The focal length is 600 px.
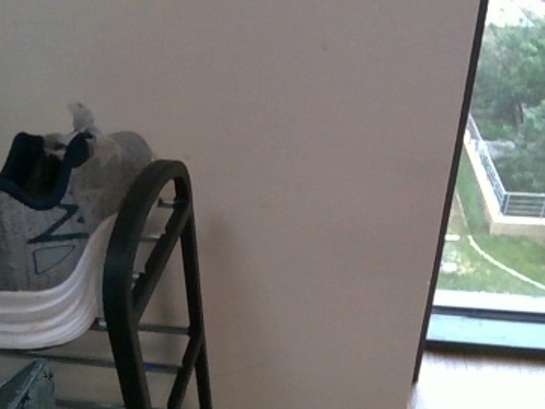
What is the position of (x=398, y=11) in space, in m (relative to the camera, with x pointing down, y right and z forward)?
(-0.153, 0.099, 0.489)

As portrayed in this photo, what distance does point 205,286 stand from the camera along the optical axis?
63.6 centimetres

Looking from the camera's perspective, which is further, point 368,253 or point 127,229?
point 368,253

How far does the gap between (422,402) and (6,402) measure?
3.256ft

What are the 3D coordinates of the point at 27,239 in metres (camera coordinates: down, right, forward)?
(0.020, -0.140, 0.337)

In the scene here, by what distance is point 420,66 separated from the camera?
0.509 metres

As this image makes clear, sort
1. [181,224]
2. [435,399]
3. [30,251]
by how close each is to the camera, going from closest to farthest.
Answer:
[30,251]
[181,224]
[435,399]

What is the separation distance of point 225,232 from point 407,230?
179mm

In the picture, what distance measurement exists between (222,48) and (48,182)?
0.199 meters

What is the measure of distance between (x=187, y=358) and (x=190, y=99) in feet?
0.810

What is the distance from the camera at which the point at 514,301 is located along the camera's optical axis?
3.650 ft

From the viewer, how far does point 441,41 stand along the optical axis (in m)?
0.498

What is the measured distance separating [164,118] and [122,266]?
7.97 inches

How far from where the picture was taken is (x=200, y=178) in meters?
0.574

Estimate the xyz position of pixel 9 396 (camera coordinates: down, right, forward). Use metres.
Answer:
(0.028, -0.038, 0.083)

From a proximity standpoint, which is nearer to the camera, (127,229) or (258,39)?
(127,229)

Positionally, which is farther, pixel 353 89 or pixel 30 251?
pixel 353 89

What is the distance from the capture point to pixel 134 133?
0.557 meters

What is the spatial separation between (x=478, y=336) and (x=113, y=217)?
0.860 m

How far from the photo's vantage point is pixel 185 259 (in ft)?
1.858

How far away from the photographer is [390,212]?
0.581m

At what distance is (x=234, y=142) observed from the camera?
21.88 inches

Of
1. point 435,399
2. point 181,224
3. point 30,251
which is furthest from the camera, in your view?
point 435,399
